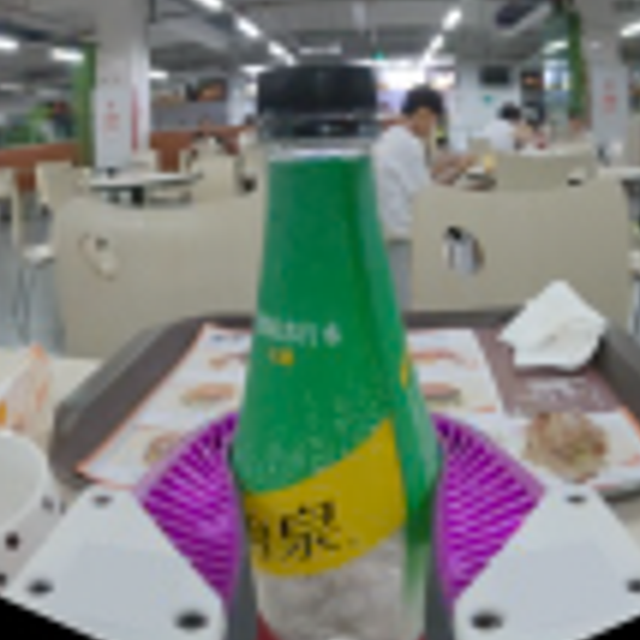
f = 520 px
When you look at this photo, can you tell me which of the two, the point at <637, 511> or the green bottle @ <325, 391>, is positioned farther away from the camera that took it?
point at <637, 511>
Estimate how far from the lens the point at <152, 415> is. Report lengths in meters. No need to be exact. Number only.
0.4
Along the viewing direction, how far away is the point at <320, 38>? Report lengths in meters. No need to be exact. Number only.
6.9
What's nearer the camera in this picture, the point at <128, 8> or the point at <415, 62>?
point at <128, 8>
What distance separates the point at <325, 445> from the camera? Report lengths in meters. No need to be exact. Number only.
0.1
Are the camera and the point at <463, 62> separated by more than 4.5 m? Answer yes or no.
yes
